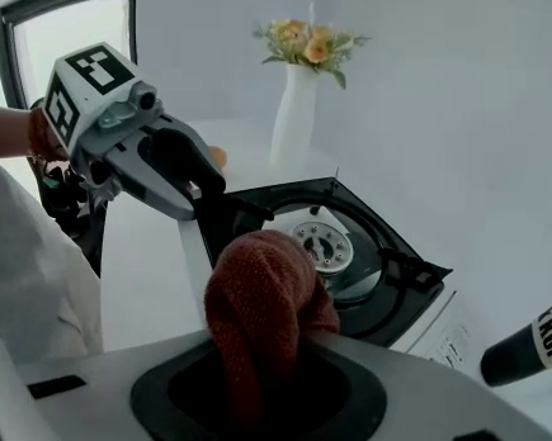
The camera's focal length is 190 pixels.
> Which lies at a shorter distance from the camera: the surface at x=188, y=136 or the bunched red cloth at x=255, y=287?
The bunched red cloth at x=255, y=287.
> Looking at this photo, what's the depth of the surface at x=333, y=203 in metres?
About 0.239 metres.
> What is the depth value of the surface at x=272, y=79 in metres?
About 1.100 metres.
